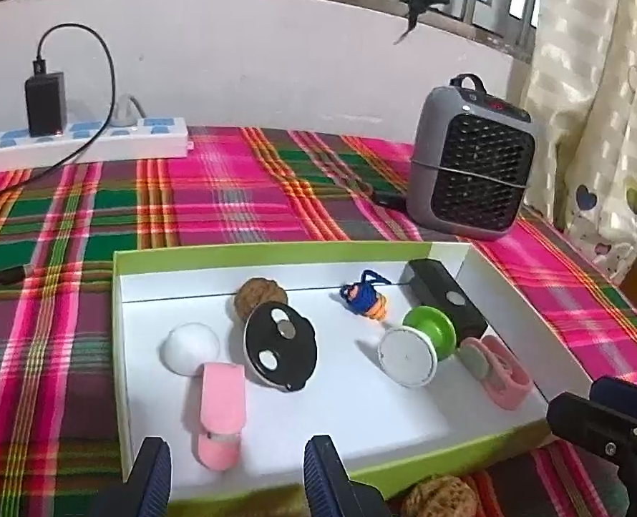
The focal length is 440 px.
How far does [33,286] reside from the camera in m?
0.23

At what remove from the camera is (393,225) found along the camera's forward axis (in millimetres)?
388

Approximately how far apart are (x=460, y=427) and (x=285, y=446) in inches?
3.72

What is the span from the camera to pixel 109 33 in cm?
50.0

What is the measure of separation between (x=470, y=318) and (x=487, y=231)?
16.6cm

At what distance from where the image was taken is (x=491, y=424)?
0.21 m

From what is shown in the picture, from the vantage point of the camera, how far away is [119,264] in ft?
0.71

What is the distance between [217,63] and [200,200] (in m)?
0.32

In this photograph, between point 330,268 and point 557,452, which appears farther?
point 330,268

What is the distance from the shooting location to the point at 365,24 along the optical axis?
60.9cm

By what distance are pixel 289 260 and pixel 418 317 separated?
0.265ft

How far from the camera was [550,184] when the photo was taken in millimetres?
771

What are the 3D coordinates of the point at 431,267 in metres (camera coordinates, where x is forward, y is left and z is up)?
(0.289, -0.076, -0.004)

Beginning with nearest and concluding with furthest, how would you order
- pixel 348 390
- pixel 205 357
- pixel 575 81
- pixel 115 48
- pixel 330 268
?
pixel 205 357 < pixel 348 390 < pixel 330 268 < pixel 115 48 < pixel 575 81

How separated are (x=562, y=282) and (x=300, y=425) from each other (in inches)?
12.77

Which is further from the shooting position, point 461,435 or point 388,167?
point 388,167

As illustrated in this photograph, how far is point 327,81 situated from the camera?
642 mm

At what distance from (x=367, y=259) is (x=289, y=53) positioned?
1.470 feet

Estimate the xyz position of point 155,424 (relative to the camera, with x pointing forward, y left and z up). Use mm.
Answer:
(170, 69, -71)

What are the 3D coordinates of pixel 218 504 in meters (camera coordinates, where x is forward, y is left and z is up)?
(0.118, 0.029, -0.075)

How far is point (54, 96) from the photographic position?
14.59 inches

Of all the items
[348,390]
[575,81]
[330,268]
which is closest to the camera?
[348,390]

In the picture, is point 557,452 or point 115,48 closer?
point 557,452
